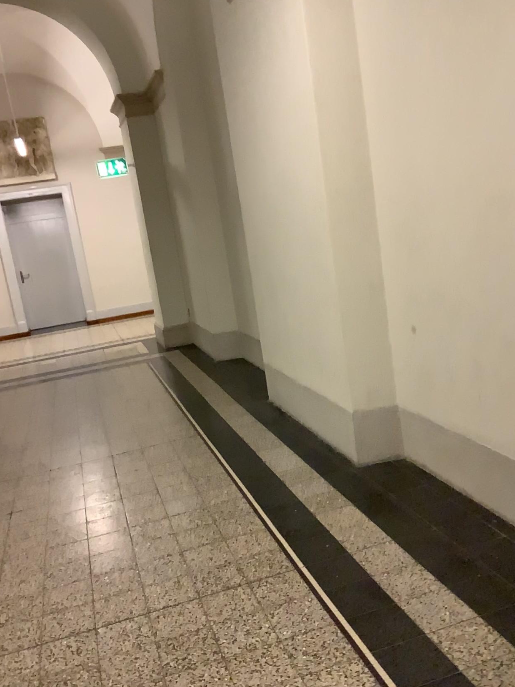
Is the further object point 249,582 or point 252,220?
point 252,220

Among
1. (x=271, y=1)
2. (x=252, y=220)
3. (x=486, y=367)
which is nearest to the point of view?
(x=486, y=367)

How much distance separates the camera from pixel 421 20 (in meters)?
2.72

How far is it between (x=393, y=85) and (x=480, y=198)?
799 mm

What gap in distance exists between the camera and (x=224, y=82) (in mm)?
4827

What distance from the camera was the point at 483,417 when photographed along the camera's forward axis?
289 cm

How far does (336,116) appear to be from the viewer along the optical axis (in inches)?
131

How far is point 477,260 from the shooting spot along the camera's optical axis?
2.70 m

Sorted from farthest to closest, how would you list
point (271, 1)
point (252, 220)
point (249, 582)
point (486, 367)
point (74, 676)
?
point (252, 220)
point (271, 1)
point (486, 367)
point (249, 582)
point (74, 676)

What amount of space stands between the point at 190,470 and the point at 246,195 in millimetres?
2048

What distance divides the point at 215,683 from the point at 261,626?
11.4 inches

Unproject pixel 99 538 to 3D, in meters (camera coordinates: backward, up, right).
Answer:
(-3.20, -0.94, -0.76)

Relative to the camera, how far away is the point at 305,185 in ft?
11.9

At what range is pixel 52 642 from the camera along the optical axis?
243 cm

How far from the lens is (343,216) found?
3.43 metres

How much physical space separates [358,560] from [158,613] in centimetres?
80

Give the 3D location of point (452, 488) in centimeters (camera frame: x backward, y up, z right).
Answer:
(-318, -69, 92)

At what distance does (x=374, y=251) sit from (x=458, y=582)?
69.5 inches

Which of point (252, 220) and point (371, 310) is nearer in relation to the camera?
point (371, 310)

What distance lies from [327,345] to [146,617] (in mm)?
1781

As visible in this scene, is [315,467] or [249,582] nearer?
[249,582]

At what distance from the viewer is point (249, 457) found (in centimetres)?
398

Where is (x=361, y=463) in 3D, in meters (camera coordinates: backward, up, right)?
(-3.61, -0.65, 0.56)
